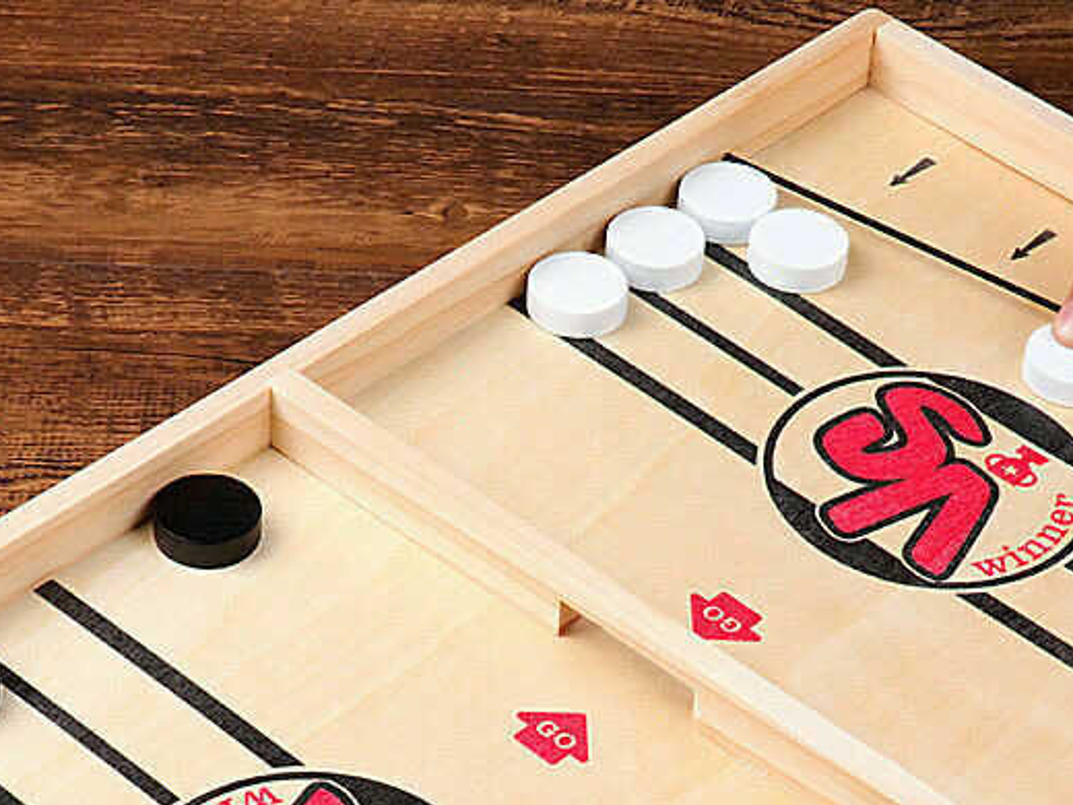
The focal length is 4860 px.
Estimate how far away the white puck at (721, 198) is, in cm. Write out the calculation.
Edge pixels: (679, 181), (748, 238)
True span ≈ 2.5 cm
Span in the image = √((748 - 679)² + (238 - 181)²) = 89 px
Depth = focal length × true span / span in the image = 4860 × 2.5 / 89 = 136.5 cm
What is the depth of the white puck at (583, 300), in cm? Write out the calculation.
Edge pixels: (524, 295), (630, 295)
True span ≈ 2.9 cm
Span in the image = 630 - 524 = 106 px
Depth = focal length × true span / span in the image = 4860 × 2.9 / 106 = 133.0 cm
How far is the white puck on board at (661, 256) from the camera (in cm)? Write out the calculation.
Edge pixels: (603, 249), (706, 249)
True span ≈ 2.8 cm
Span in the image = 706 - 603 = 103 px
Depth = focal length × true span / span in the image = 4860 × 2.8 / 103 = 132.1 cm
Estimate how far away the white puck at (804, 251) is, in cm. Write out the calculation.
Edge pixels: (745, 251), (849, 251)
True span ≈ 2.9 cm
Span in the image = 849 - 745 = 104 px
Depth = focal length × true span / span in the image = 4860 × 2.9 / 104 = 135.5 cm
